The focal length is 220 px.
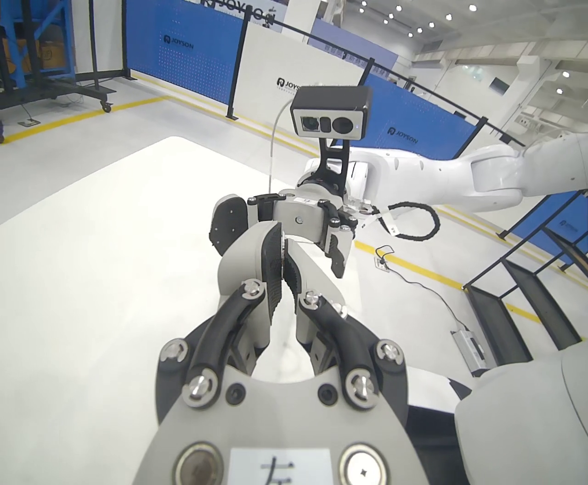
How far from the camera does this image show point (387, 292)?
4.993 feet

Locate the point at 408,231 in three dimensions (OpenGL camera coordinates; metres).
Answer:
(1.284, 0.115, -2.267)

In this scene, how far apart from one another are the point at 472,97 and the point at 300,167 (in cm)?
403.3

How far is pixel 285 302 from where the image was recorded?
1.240 feet

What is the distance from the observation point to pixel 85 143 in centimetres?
152.6

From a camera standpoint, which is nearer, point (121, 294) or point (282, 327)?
point (121, 294)

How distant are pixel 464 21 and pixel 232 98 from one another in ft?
16.78

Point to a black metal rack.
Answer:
[529, 293]

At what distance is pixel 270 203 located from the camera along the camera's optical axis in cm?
22.2

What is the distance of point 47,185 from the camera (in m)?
1.16

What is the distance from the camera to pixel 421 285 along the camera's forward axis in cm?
174.1

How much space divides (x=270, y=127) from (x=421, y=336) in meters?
2.79

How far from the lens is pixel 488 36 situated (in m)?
3.69

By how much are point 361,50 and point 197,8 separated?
2656 mm

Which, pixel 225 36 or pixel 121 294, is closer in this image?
pixel 121 294

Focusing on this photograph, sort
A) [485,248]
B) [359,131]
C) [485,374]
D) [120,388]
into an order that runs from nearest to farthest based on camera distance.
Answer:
[359,131], [120,388], [485,374], [485,248]

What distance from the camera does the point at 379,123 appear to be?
2.58m

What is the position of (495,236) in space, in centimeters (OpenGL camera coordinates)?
(343.9, 9.6, -340.5)
